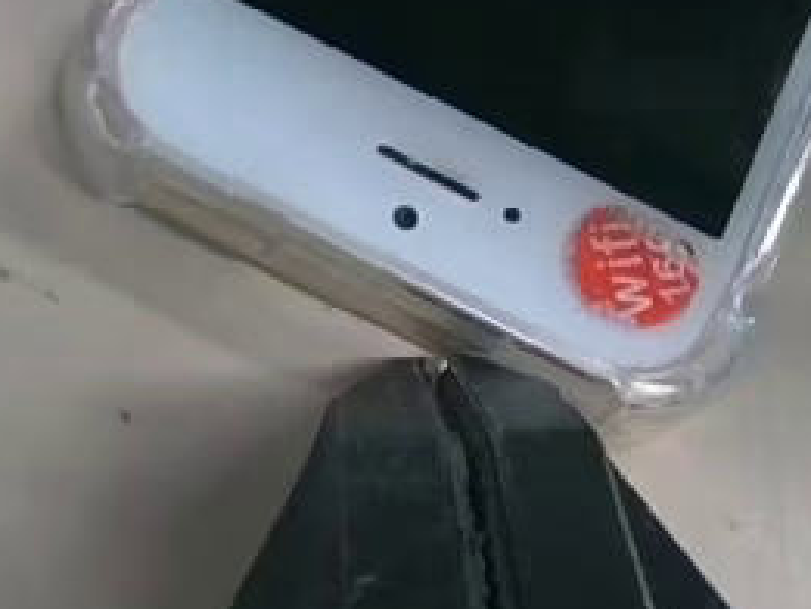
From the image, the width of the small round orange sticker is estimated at 1.1 centimeters.
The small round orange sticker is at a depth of 10.2 centimeters.
